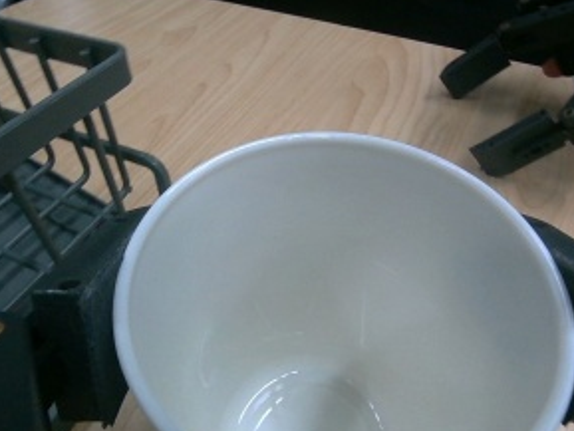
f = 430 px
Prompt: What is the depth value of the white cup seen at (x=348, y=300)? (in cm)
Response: Close to 11.1 centimetres.

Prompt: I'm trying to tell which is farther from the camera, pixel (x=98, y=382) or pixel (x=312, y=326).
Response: Pixel (x=312, y=326) is deeper.

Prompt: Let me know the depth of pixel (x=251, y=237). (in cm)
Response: 9.7 centimetres from the camera.

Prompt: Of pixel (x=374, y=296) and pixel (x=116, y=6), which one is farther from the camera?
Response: That's pixel (x=116, y=6).

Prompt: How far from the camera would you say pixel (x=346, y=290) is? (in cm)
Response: Close to 10.9 centimetres.

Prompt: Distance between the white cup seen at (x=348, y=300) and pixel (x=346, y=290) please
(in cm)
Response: That's roughly 0.3 centimetres.

